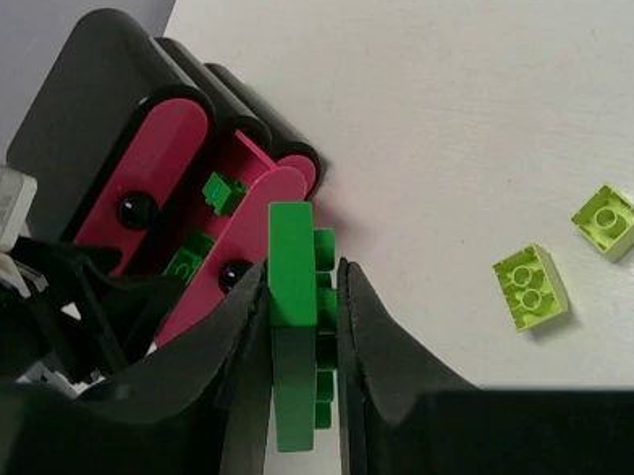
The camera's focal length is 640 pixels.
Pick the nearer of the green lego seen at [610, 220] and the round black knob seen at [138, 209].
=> The green lego
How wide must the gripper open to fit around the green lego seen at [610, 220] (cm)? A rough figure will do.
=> ~3 cm
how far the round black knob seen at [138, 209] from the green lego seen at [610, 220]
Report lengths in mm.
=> ~323 mm
